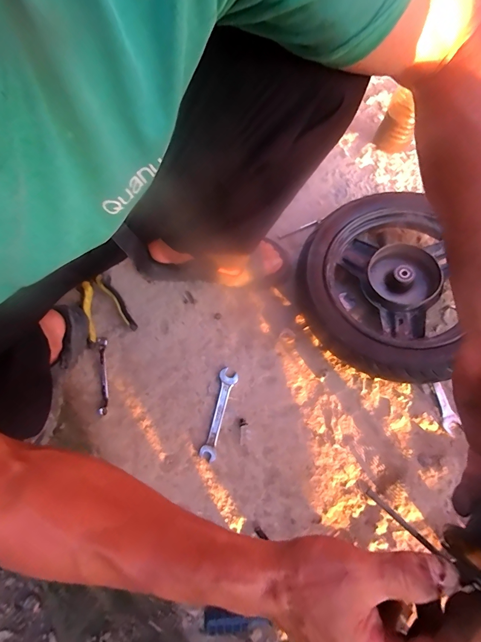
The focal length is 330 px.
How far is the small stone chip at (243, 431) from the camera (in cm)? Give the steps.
Edges: (242, 417), (242, 445)
Physical span across the line of sight ≈ 4.5 cm
Apparent span = 445 − 417 = 28 px
Distance = focal length × physical span ÷ apparent span = 330 × 4.5 ÷ 28 = 53.0 cm
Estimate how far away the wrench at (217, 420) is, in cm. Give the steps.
Edges: (227, 367), (202, 457)
Physical span across the line of sight ≈ 15.9 cm
Apparent span = √((227 − 202)² + (457 − 367)²) = 93 px
Distance = focal length × physical span ÷ apparent span = 330 × 15.9 ÷ 93 = 56.4 cm
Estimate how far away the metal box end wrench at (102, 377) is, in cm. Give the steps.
Edges: (102, 337), (103, 416)
Physical span across the line of sight ≈ 13.9 cm
Apparent span = √((103 − 102)² + (416 − 337)²) = 79 px
Distance = focal length × physical span ÷ apparent span = 330 × 13.9 ÷ 79 = 58.1 cm
